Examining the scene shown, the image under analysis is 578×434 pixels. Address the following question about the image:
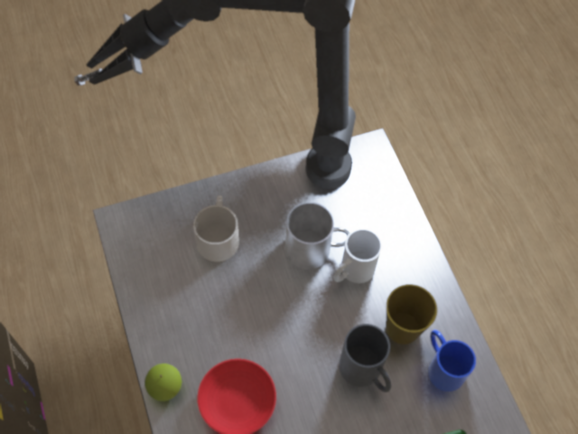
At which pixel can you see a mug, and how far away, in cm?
(361, 249), 155.1 cm

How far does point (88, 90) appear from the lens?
2.63 meters

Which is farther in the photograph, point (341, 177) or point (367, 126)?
point (367, 126)

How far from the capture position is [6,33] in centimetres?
273.3

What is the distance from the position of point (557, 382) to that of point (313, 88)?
119.7 cm

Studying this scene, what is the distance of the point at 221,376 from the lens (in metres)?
1.43

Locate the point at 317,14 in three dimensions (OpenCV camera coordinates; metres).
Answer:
(0.043, -0.308, 1.207)

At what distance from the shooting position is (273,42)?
274.7 centimetres

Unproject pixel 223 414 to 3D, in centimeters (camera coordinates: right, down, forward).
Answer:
(-11.6, 34.9, 140.4)

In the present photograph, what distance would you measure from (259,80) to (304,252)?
1.30 meters

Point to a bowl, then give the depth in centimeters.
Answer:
(237, 397), 141.9 centimeters

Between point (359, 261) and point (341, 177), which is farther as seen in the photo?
point (341, 177)

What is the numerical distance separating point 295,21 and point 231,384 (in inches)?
66.56

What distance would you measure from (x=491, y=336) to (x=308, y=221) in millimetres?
940

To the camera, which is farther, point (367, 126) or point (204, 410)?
point (367, 126)

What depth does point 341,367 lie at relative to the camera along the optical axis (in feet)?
4.67

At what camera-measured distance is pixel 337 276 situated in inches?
57.92

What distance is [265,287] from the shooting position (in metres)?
1.53

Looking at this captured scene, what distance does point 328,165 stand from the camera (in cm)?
159.0
